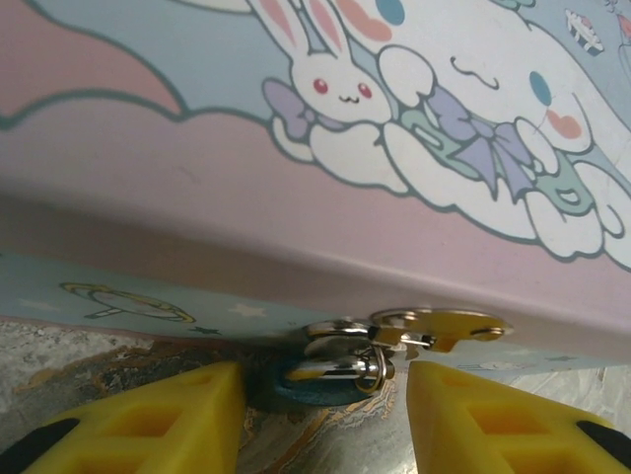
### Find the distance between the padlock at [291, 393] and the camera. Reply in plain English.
Depth: 8 centimeters.

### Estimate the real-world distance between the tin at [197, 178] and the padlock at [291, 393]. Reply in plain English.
Roughly 6 centimeters in a straight line.

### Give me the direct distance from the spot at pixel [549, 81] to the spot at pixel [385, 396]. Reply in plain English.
Close to 9 centimeters.

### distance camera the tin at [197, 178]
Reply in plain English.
Maybe 4 centimeters.

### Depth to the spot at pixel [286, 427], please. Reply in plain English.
Approximately 10 centimeters.

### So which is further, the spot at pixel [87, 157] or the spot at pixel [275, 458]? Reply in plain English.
That would be the spot at pixel [275, 458].

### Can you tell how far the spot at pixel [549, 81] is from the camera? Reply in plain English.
8 centimeters.

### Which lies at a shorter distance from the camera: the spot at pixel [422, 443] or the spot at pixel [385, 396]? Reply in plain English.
It's the spot at pixel [422, 443].

